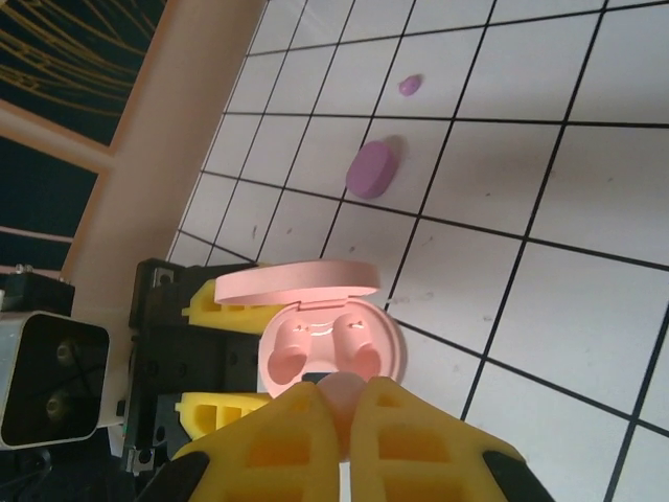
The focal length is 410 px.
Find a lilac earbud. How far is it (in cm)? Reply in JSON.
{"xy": [409, 86], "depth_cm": 42.8}
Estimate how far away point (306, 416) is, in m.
0.07
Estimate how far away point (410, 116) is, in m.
0.43
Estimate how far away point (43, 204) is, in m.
0.58
